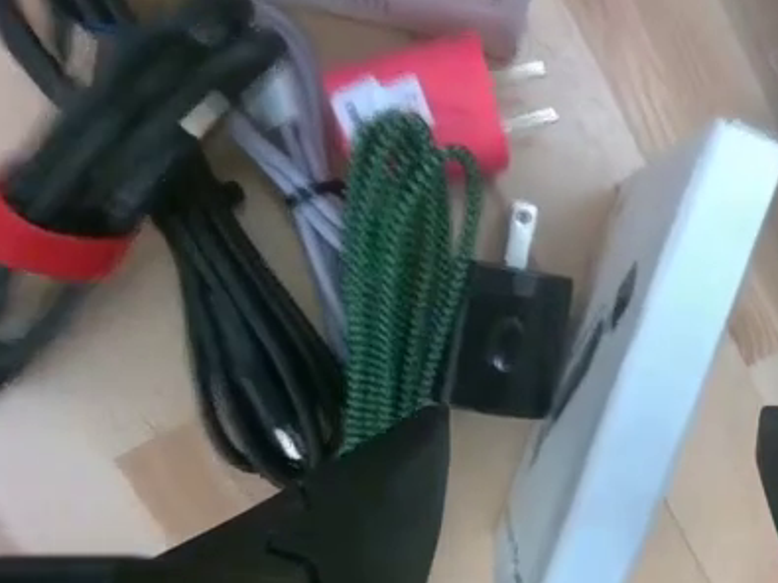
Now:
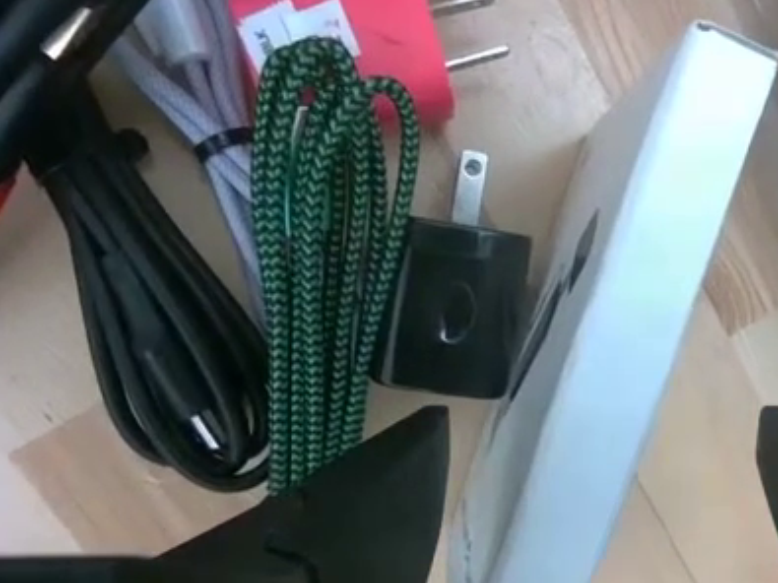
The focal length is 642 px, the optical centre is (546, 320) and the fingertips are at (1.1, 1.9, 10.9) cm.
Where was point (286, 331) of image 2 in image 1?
[365, 358]
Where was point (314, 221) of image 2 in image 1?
[393, 267]
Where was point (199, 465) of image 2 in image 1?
[285, 473]
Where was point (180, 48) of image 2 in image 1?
[278, 115]
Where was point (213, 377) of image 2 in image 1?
[297, 397]
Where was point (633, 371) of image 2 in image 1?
[666, 400]
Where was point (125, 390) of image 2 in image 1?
[217, 407]
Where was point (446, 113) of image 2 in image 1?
[500, 167]
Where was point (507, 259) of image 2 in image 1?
[551, 297]
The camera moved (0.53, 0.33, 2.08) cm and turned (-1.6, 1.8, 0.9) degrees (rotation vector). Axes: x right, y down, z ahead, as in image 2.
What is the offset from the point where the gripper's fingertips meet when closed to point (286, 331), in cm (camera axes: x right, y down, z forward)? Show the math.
Same point in image 1: (365, 358)
Lens distortion: small
Without the rotation = (365, 358) rotated by (1.6, -1.8, -0.9) degrees = (344, 343)
Shift in x = 344 - 286 = 58 px
Pixels from centre = 344 - 546 = -202 px
Depth = (focal length * move right - pixels from centre * move ahead) / shift = (642 * 0.53 - (-202) * 2.08) / 58 = (340.26 - (-420.16)) / 58 = 760.42 / 58 = 13.1 cm
Right of the camera = (x - centre x) * depth / focal length = (286 - 546) * 13.1 / 642 = -5.3 cm
Down from the camera = (y - centre y) * depth / focal length = (331 - 320) * 13.1 / 642 = 0.2 cm
From the fingertips = (right, down, depth) - fingertips = (-5.3, 0.2, 13.1) - (1.1, 1.9, 10.9) = (-6.4, -1.7, 2.2) cm
Would the fingertips close on that exact spot? no
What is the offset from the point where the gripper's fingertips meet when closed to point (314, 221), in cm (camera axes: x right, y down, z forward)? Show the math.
Same point in image 1: (393, 267)
Lens distortion: small
Without the rotation = (393, 267) rotated by (1.6, -1.8, -0.9) degrees = (370, 251)
Shift in x = 370 - 314 = 56 px
Pixels from centre = 370 - 546 = -176 px
Depth = (focal length * move right - pixels from centre * move ahead) / shift = (642 * 0.53 - (-176) * 2.08) / 56 = (340.26 - (-366.08)) / 56 = 706.34 / 56 = 12.6 cm
Right of the camera = (x - centre x) * depth / focal length = (314 - 546) * 12.6 / 642 = -4.6 cm
Down from the camera = (y - centre y) * depth / focal length = (221 - 320) * 12.6 / 642 = -1.9 cm
From the fingertips = (right, down, depth) - fingertips = (-4.6, -1.9, 12.6) - (1.1, 1.9, 10.9) = (-5.7, -3.8, 1.7) cm
Would the fingertips close on that exact spot? no
